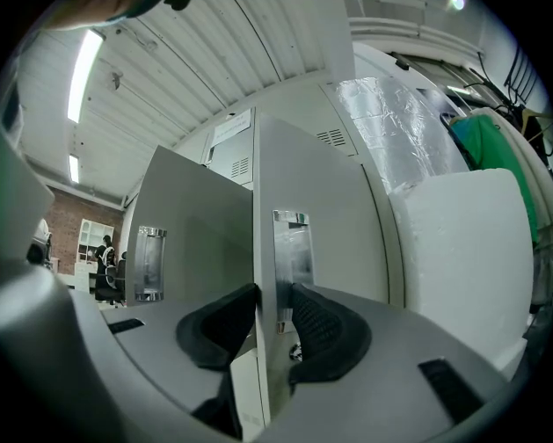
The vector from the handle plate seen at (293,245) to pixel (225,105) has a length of 195.4 cm.
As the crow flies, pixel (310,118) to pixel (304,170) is 35.5 cm.
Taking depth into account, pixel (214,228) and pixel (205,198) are 6.5 cm apart.
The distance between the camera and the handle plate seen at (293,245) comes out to 11.8 cm.
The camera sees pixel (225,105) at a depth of 125.7 cm.
